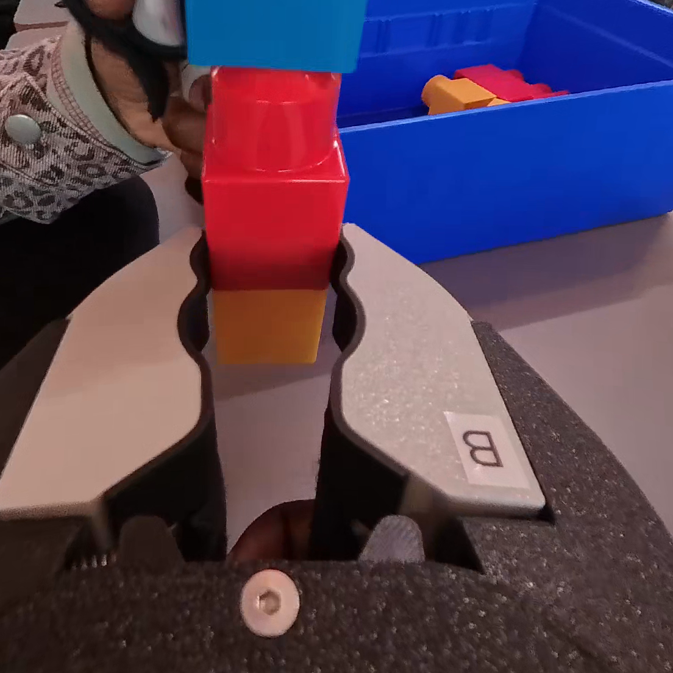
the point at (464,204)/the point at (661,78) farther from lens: the point at (661,78)
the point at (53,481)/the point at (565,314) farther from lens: the point at (565,314)
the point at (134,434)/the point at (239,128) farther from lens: the point at (239,128)
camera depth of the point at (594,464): 7.7cm
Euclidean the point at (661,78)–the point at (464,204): 18.5cm
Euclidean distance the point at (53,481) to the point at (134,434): 1.2cm
